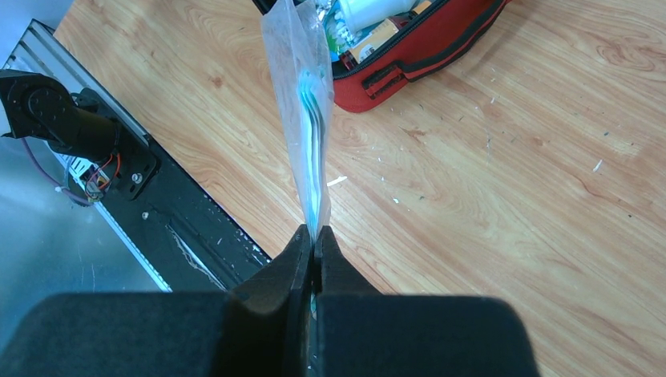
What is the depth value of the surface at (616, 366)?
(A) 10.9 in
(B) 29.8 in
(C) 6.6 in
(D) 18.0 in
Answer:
(A) 10.9 in
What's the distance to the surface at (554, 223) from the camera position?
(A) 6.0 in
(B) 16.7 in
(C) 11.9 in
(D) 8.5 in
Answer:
(C) 11.9 in
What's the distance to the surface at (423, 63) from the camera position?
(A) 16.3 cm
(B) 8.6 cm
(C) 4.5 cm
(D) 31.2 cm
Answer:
(D) 31.2 cm
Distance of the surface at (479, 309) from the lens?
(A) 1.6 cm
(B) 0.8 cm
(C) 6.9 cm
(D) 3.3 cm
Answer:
(D) 3.3 cm
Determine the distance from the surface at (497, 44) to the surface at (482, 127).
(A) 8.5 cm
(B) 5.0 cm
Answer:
(A) 8.5 cm
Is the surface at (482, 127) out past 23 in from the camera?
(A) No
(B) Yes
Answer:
(A) No
